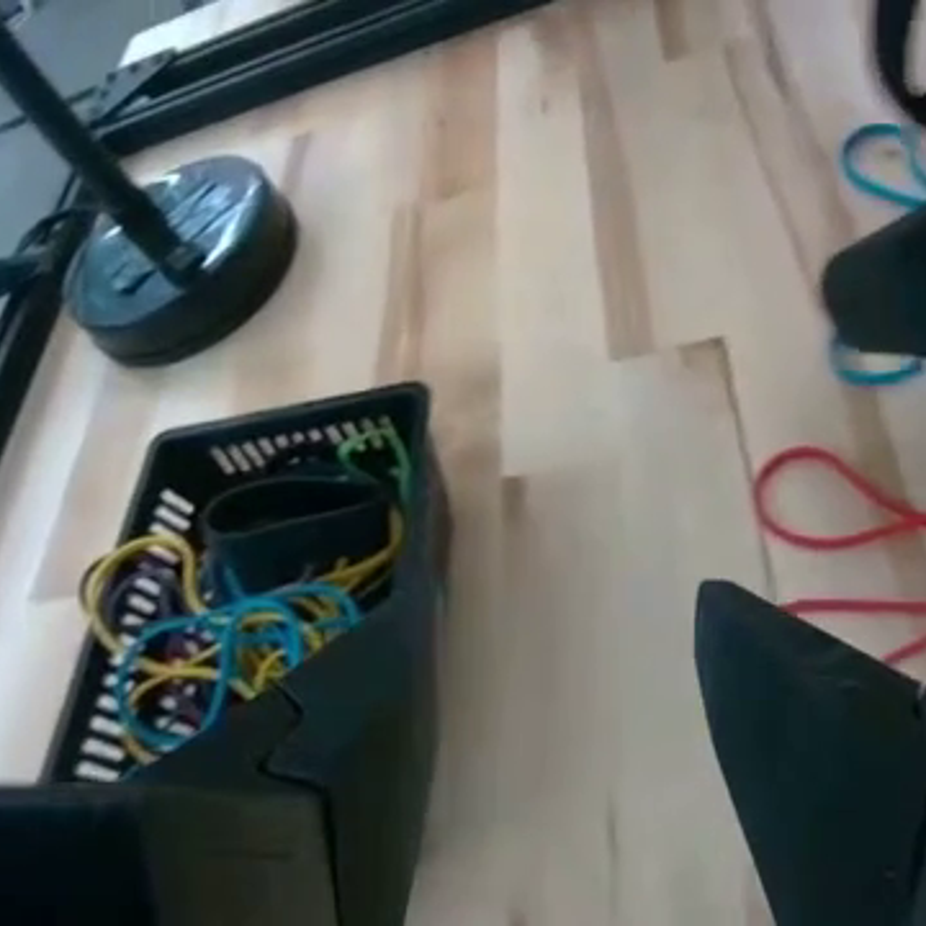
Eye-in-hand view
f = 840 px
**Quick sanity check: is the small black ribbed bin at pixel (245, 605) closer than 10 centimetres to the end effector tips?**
No

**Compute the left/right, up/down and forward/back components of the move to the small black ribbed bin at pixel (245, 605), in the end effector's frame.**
8.5 centimetres to the left / 6.7 centimetres down / 12.3 centimetres forward

